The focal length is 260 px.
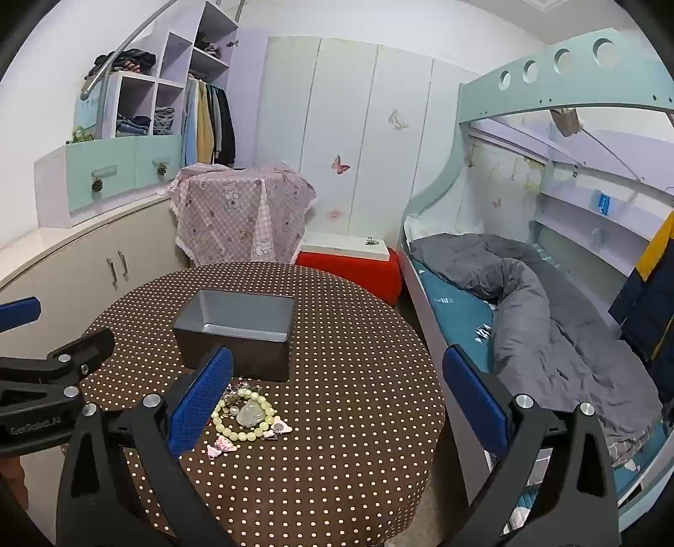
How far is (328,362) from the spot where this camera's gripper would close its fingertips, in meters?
0.22

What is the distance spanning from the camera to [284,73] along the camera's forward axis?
1361 mm

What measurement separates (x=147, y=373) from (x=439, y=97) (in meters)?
2.00

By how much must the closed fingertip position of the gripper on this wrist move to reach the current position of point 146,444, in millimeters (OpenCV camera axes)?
(-49, 7, -87)

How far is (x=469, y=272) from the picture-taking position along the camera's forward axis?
1174 mm

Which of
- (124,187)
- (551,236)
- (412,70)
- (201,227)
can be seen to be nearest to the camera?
(124,187)

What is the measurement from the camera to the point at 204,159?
3.965ft

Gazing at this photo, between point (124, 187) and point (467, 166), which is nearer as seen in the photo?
point (124, 187)

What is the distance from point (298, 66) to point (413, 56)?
793 millimetres

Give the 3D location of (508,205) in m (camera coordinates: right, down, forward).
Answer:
(1.333, -0.535, 1.650)

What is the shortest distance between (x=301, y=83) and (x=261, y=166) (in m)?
0.66

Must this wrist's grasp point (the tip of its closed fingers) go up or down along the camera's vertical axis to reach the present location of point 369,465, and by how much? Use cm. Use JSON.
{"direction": "down", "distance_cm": 15.3}

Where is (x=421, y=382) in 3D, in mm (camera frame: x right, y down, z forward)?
(114, 145, 316)

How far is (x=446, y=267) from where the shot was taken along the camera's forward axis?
1284 mm

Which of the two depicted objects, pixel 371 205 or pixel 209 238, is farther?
pixel 371 205

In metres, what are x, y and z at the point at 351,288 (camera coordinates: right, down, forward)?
(0.031, 0.028, 0.523)

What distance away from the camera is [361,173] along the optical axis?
167.7cm

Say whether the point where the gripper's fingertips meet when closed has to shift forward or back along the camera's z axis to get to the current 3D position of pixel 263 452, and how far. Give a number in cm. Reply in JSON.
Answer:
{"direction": "forward", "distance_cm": 7.7}

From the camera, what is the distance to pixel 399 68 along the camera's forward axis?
1.32 metres

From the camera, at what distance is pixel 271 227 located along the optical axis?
109.4cm

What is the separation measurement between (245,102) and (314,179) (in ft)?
2.46

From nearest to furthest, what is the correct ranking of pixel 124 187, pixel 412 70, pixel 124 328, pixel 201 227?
pixel 124 328, pixel 124 187, pixel 201 227, pixel 412 70

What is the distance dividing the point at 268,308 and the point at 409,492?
0.958ft

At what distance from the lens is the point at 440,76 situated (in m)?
1.31

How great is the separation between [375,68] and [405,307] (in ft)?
5.44

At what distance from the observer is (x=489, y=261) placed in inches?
45.98
